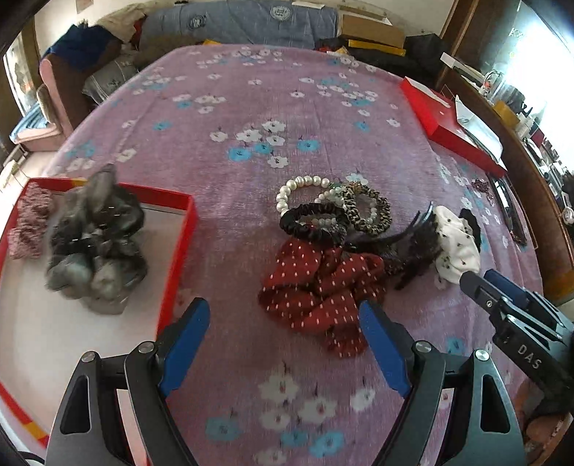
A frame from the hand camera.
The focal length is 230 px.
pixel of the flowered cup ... Flowered cup not visible.
direct distance pixel column 426, row 187–pixel column 286, row 433 (inches) ... 11.9
the red dotted scrunchie near column 320, row 292 z distance from camera (inches) ... 5.5
the grey scrunchie near column 97, row 237 depth (inches) ... 4.5
purple flowered bedspread pixel ... column 250, row 106
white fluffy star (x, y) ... No white fluffy star visible.
